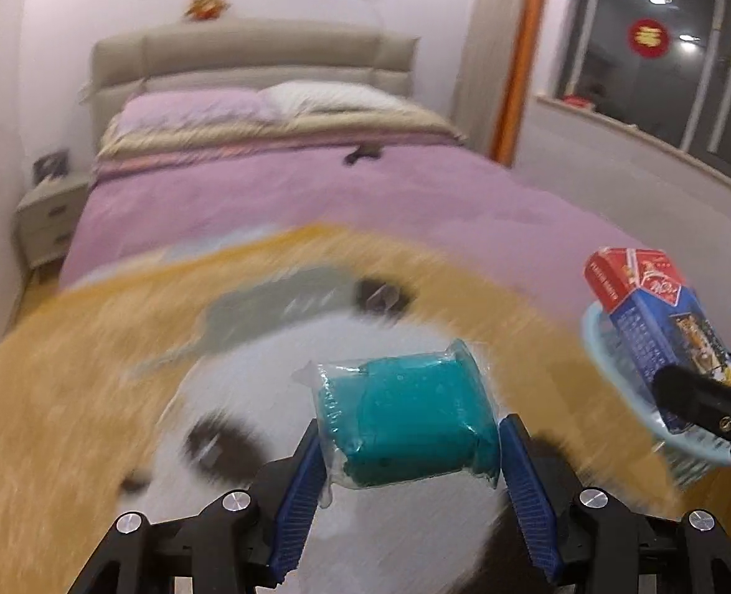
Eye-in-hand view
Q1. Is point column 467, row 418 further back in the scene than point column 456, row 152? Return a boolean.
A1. False

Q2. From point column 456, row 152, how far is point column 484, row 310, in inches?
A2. 64 inches

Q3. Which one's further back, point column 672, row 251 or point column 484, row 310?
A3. Point column 672, row 251

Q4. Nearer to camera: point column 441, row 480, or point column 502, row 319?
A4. Point column 441, row 480

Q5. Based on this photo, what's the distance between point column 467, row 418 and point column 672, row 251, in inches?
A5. 81 inches

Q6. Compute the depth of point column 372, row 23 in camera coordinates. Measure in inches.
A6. 79 inches

